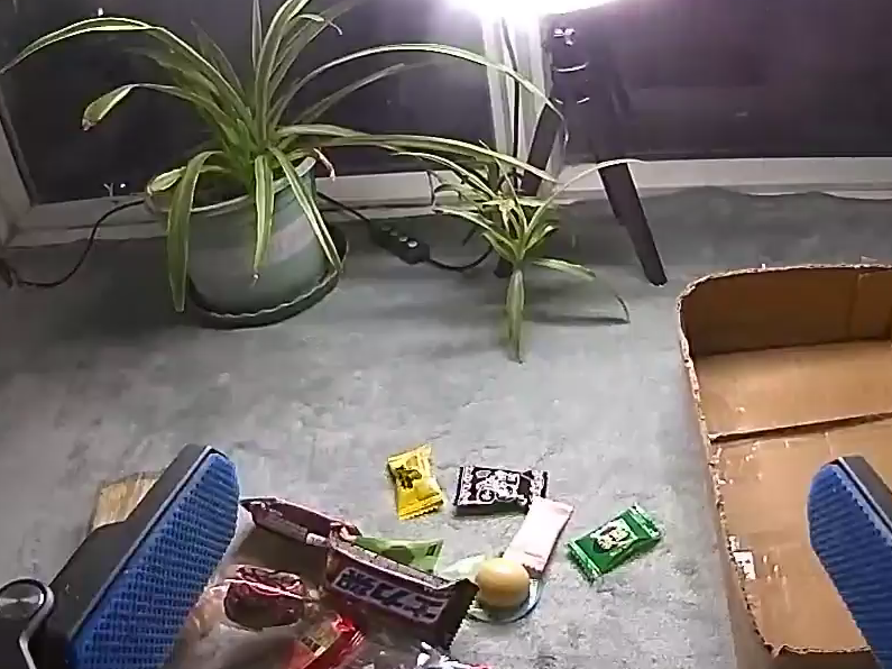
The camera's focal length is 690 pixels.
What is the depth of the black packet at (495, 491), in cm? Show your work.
Actual size ~ 5.3 cm
Edges: (454, 491), (545, 491)
Apparent size = 545 - 454 = 91 px
Depth = focal length * actual size / apparent size = 690 * 5.3 / 91 = 40.2 cm
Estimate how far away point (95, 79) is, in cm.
67.2
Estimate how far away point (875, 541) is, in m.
0.085
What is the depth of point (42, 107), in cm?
69.8
